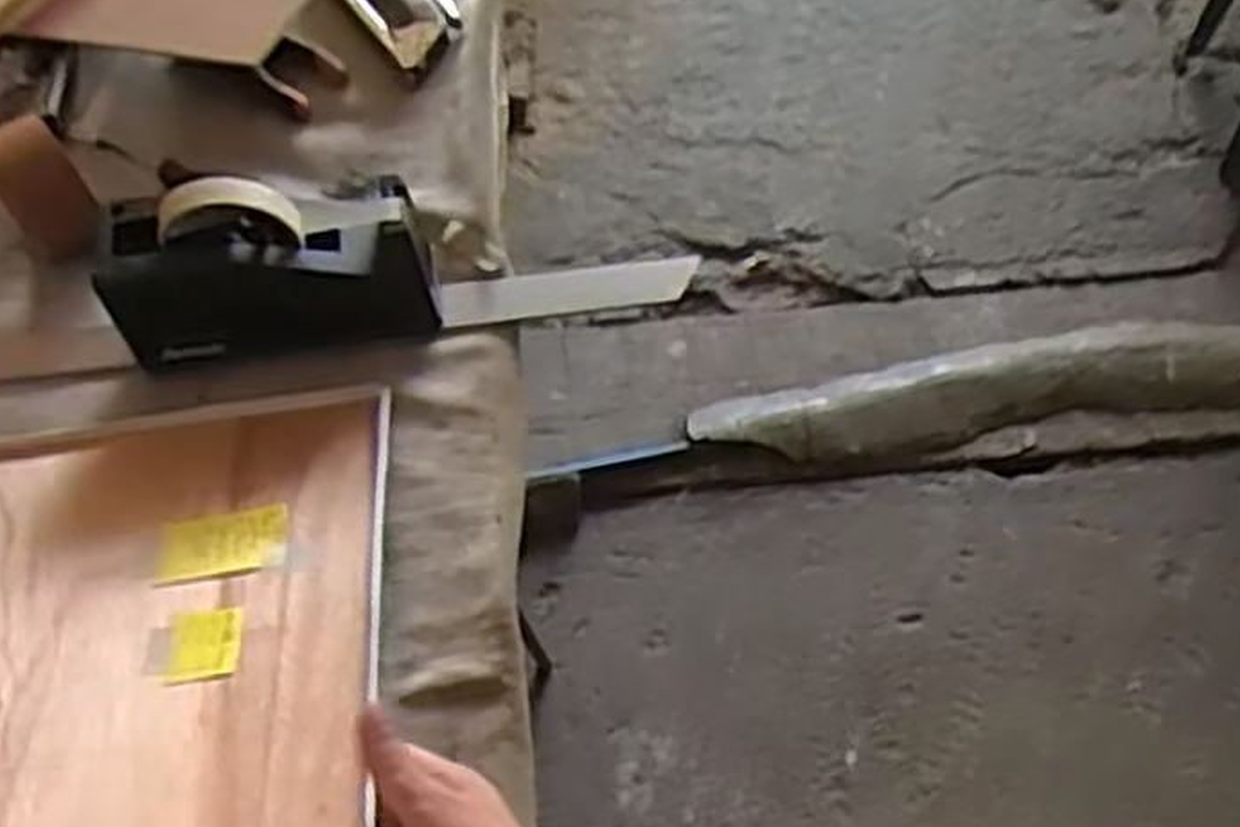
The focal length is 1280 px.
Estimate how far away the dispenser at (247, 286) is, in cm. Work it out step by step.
Edge pixels: (92, 284), (427, 245)
Actual span ≈ 21.9 cm
Span in pixels = √((427 − 92)² + (284 − 245)²) = 337 px
Depth = focal length × actual span ÷ span in pixels = 1280 × 21.9 ÷ 337 = 83.2 cm
